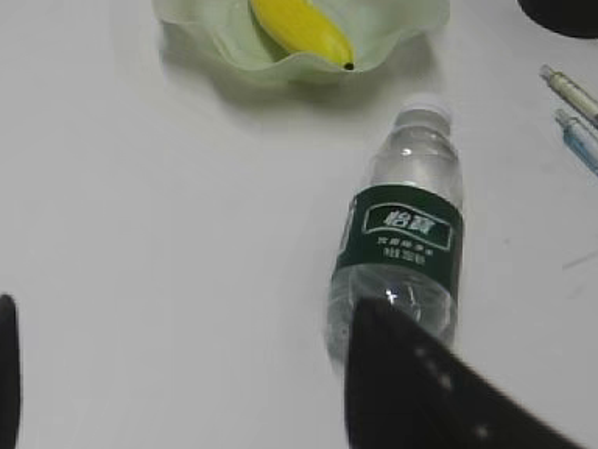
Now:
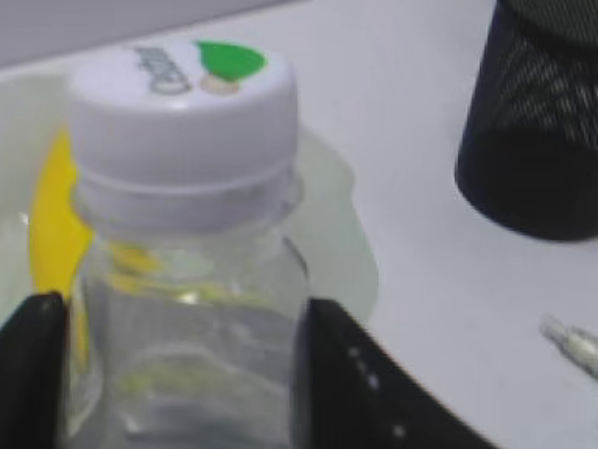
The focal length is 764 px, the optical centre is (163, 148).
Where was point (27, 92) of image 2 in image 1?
out of view
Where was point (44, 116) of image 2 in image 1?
out of view
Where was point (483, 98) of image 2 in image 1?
out of view
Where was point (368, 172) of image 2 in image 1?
out of view
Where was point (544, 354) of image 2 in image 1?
[537, 86]
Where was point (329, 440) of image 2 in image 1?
on the gripper
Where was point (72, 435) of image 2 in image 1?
moved
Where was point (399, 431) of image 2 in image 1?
on the gripper
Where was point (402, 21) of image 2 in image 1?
out of view
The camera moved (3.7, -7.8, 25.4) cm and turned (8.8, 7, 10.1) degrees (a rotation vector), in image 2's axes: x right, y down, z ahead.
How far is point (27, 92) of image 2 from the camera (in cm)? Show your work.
Same point in image 1: out of view, so can't triangulate
Depth ≈ 36.6 cm
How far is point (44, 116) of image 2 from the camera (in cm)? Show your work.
Same point in image 1: out of view, so can't triangulate
Depth ≈ 36.6 cm
